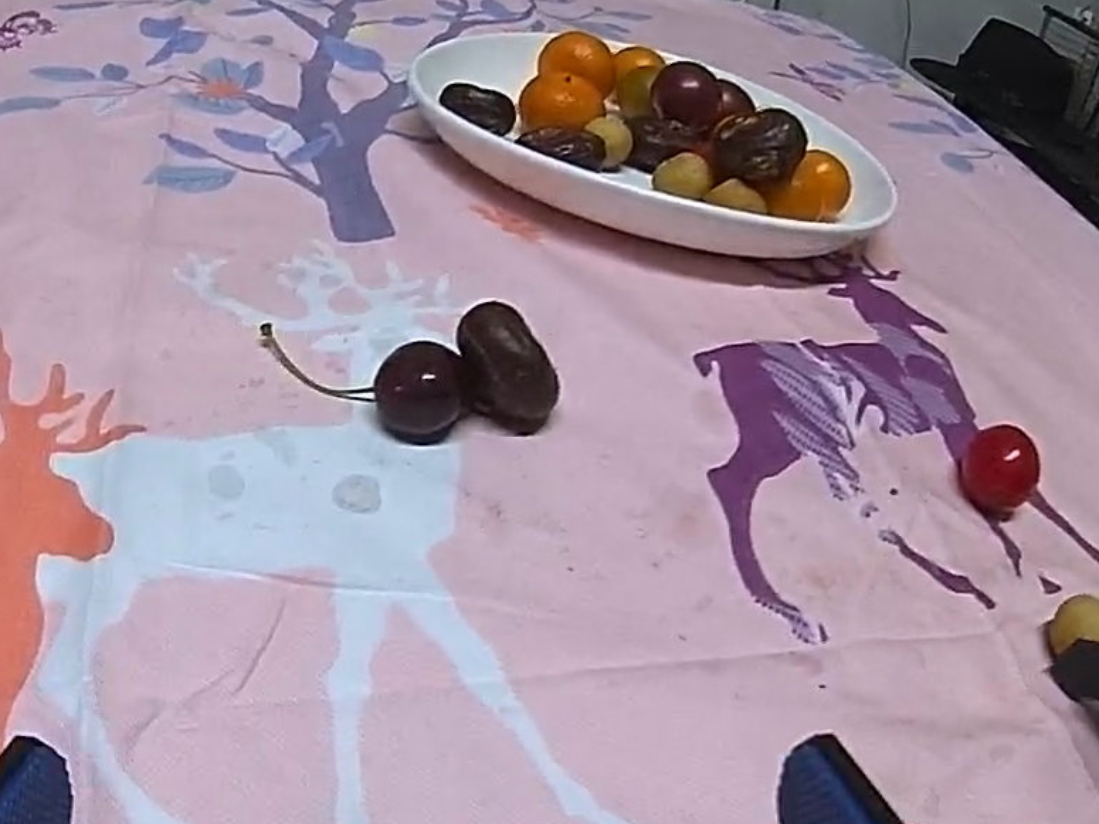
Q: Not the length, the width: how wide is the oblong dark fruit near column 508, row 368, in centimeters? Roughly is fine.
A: About 3 centimeters.
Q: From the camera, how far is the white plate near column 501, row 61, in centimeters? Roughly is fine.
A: Roughly 46 centimeters from the viewpoint.
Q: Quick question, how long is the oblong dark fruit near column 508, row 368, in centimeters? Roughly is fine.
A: 4 centimeters end to end.
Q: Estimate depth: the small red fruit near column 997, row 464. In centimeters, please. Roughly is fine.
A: Estimated at 25 centimeters.
